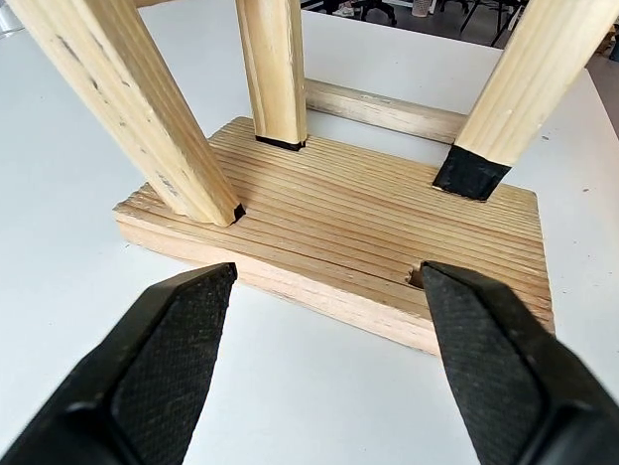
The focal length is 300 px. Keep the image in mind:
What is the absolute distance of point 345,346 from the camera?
0.152m

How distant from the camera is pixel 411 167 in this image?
22.9 cm

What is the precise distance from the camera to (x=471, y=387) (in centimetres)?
6.6

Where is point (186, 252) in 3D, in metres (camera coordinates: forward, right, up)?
(0.178, -0.072, -0.012)

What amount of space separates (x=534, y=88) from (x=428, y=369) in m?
0.153

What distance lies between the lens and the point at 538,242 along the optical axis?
0.178m

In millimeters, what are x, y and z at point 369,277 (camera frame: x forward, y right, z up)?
(153, 31, -23)

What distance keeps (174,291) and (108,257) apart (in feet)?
0.487

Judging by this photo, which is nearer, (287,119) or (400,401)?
(400,401)

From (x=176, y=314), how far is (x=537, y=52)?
0.192m

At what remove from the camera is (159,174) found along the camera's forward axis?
0.521ft

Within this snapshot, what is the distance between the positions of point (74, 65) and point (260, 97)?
120mm

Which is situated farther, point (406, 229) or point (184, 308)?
point (406, 229)

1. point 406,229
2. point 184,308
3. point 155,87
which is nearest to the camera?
point 184,308

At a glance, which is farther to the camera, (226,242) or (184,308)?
(226,242)

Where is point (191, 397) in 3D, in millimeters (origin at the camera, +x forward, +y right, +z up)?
(70, -28, -39)

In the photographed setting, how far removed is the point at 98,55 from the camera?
11.5cm

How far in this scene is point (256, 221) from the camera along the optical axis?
18.0cm

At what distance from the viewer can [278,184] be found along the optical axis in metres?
0.207

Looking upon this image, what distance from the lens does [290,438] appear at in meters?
0.122

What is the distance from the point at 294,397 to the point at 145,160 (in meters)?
0.135

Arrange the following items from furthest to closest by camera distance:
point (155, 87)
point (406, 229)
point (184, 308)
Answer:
point (406, 229)
point (155, 87)
point (184, 308)
